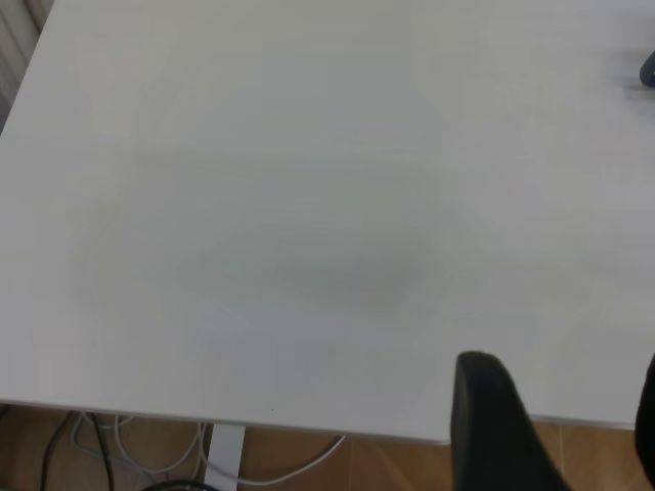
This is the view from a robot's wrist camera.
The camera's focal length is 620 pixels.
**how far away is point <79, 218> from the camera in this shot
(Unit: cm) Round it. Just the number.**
52

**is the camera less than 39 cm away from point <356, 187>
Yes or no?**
no

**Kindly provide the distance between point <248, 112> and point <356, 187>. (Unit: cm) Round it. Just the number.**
13

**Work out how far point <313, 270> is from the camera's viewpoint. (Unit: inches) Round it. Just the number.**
20

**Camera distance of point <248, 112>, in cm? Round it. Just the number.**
57

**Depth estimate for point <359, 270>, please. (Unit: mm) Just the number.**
498

